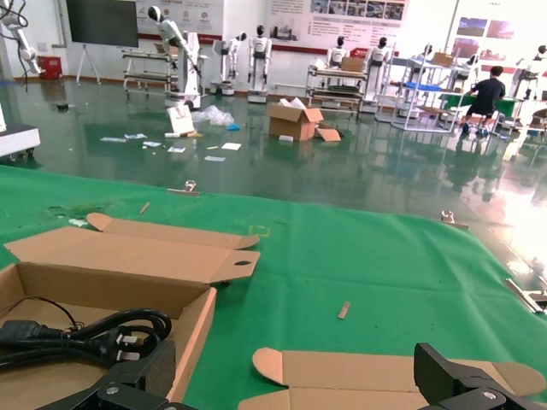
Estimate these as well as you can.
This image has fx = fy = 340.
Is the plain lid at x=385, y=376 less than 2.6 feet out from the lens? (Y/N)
Y
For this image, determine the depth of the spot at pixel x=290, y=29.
18 feet
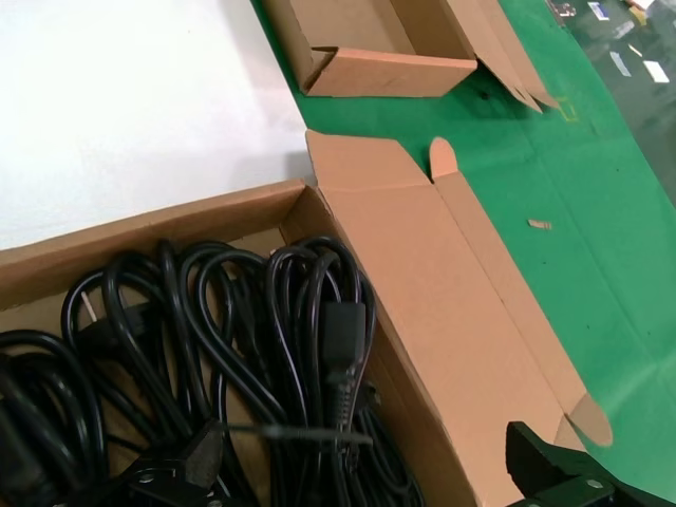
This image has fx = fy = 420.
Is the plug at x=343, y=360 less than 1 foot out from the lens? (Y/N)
Y
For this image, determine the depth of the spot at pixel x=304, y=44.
1 foot
